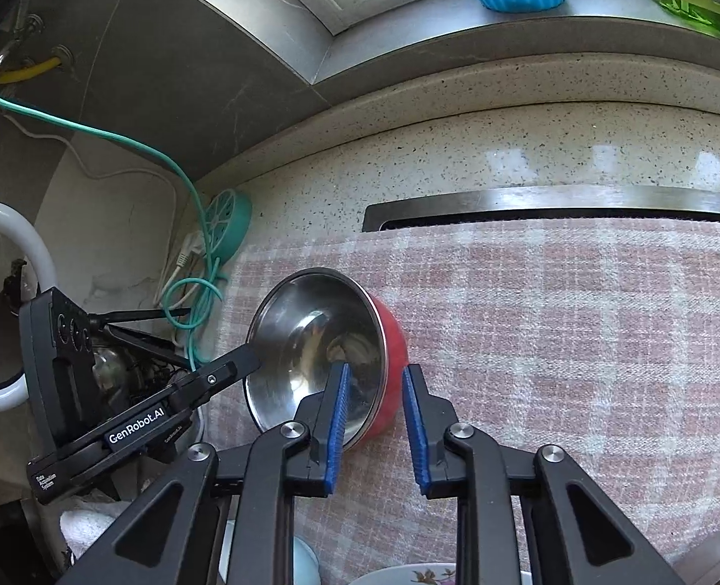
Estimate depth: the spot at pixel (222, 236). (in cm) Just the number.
38.6
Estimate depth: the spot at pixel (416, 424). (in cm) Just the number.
8.4
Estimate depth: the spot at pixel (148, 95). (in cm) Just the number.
25.7
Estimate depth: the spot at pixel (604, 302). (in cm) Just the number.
12.9
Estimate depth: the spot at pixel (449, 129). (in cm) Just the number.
25.4
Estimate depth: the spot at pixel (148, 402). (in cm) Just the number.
11.2
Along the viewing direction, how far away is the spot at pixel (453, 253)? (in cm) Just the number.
19.1
